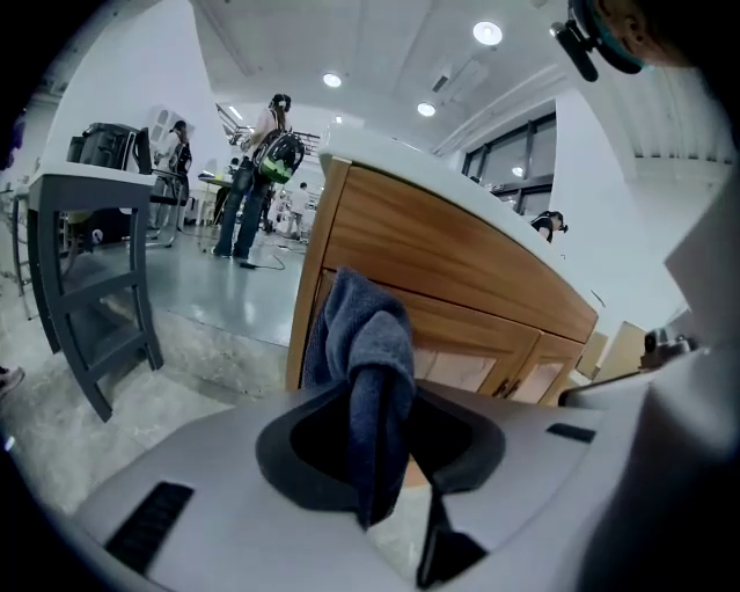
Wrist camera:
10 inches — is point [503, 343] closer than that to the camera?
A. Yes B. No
A.

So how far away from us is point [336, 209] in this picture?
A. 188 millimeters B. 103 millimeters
B.

